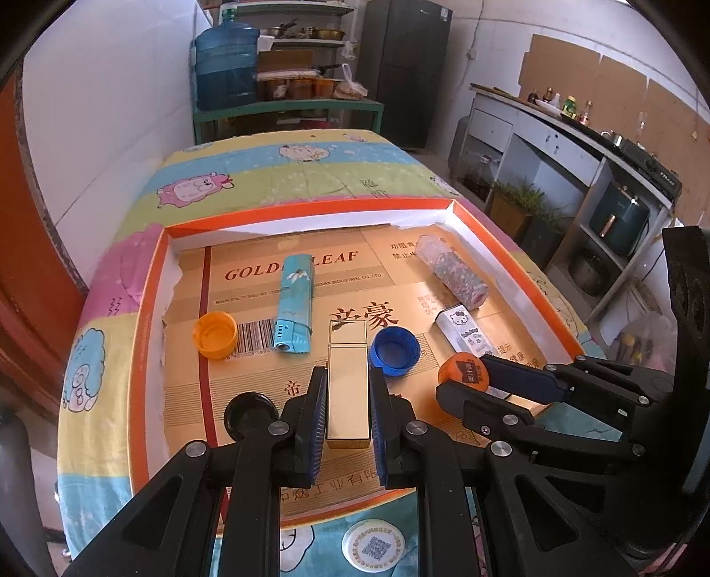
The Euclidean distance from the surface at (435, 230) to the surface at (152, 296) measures 27.5 cm.
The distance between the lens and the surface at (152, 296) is 15.8 cm.
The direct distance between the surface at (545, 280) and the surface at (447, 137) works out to 230.7 cm.
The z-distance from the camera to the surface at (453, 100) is 173.5 cm.
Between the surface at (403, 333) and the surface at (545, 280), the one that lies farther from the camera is the surface at (545, 280).
